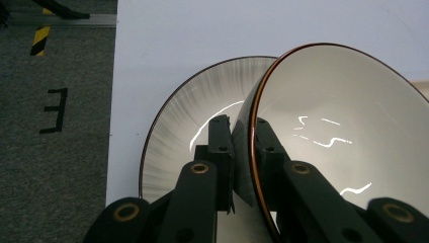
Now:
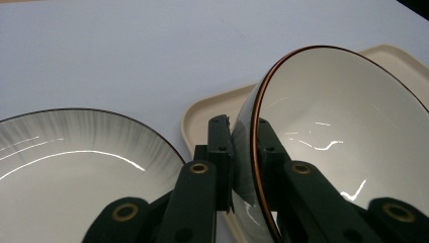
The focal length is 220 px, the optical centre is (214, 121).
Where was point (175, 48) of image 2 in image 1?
[345, 29]
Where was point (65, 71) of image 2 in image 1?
[253, 30]
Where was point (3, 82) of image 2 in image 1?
[207, 29]
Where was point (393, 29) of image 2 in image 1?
out of view
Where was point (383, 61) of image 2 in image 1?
out of view
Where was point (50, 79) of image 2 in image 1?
[242, 34]
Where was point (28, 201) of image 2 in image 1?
hidden
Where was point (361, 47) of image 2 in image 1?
out of view
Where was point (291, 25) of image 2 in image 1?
out of view
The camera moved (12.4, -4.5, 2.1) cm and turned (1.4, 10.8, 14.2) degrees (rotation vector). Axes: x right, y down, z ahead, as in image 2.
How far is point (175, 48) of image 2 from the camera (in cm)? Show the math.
Same point in image 1: (345, 29)
Lens distortion: small
Without the rotation = (345, 29) rotated by (-1.4, -10.8, -14.2) degrees = (271, 20)
Disparity in x = 271 - 175 = 96 px
Pixels from centre = 271 - 214 = 57 px
Depth = (focal length · move right - pixels from centre · move ahead) / disparity = (220 · 12.4 - 57 · 2.1) / 96 = (2728 - 119.7) / 96 = 2608.3 / 96 = 27.2 cm
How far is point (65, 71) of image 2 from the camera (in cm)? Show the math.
Same point in image 1: (253, 30)
Lens distortion: small
Without the rotation = (253, 30) rotated by (-1.4, -10.8, -14.2) degrees = (189, 35)
Disparity in x = 189 - 65 = 124 px
Pixels from centre = 189 - 214 = -25 px
Depth = (focal length · move right - pixels from centre · move ahead) / disparity = (220 · 12.4 - (-25) · 2.1) / 124 = (2728 - (-52.5)) / 124 = 2780.5 / 124 = 22.4 cm
